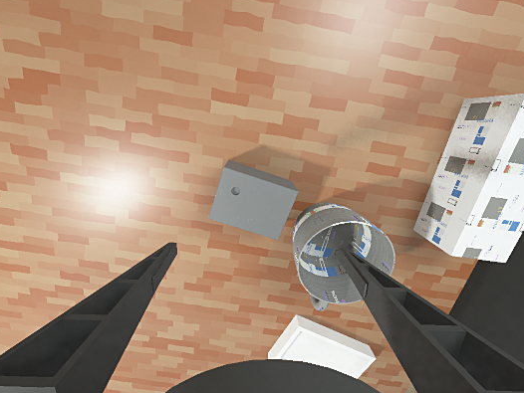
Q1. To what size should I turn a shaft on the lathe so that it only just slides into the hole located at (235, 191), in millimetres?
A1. about 9 mm

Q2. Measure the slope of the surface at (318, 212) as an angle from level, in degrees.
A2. about 83°

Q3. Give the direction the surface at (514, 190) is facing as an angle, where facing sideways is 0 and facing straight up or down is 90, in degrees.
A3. about 90°

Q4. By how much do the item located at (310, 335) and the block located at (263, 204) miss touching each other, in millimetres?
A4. about 143 mm

